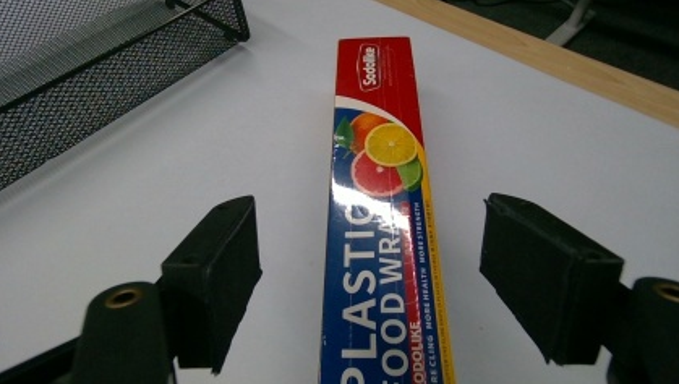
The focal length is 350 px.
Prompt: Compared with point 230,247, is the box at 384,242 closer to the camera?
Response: No

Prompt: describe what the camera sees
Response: A long, colourful box of plastic food wrap lies between two black gripper fingers, with a black mesh container at the upper left.

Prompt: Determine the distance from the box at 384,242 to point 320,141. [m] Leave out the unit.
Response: 0.136

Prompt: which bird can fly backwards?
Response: The hummingbird.

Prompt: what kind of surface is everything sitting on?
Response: A plain white tabletop with a wood-coloured edge.

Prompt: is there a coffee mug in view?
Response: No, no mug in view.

